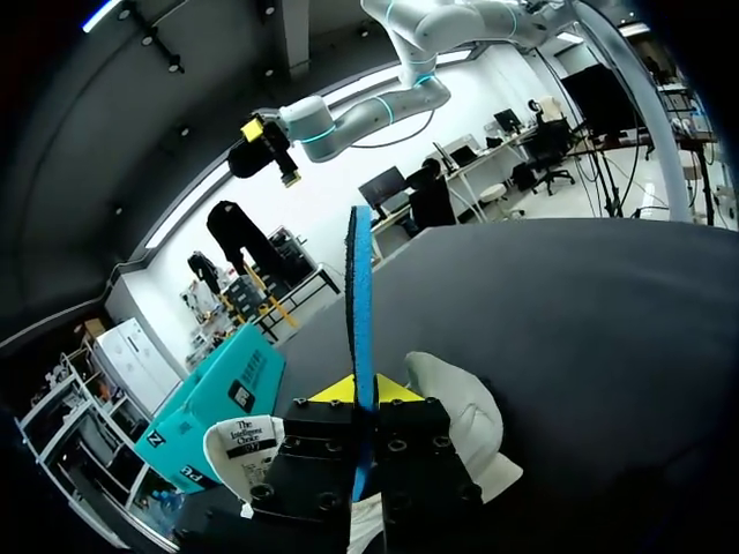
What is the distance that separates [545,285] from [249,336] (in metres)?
0.629

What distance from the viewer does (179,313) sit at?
289.0cm

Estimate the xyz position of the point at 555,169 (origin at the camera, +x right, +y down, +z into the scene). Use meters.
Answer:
(2.824, -1.709, 2.534)

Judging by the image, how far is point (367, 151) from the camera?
301.7cm

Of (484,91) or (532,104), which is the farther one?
(484,91)

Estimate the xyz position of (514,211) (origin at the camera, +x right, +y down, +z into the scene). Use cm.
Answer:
(167.3, -81.2, 233.1)

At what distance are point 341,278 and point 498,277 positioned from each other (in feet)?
9.540

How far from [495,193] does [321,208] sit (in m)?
2.122

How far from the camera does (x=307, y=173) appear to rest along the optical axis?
294.2 centimetres

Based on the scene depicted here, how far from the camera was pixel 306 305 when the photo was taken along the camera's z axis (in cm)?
320.7

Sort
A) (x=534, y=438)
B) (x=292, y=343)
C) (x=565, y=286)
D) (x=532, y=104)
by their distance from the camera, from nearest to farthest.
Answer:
(x=534, y=438) → (x=565, y=286) → (x=292, y=343) → (x=532, y=104)

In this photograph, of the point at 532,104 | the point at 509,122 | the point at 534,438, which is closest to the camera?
the point at 534,438

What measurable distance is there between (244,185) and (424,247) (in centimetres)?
302.9

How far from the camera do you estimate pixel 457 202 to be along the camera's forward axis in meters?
3.400

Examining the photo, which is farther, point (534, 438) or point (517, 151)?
point (517, 151)

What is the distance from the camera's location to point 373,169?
306.2cm

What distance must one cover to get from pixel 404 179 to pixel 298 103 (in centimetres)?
282.4

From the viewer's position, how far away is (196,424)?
0.242 meters

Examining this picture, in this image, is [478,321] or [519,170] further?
[519,170]

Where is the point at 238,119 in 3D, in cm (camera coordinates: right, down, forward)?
(-167.9, -213.2, 231.4)

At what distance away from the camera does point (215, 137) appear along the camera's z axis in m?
2.293

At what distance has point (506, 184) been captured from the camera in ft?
11.294

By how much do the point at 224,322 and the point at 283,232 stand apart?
1574 mm
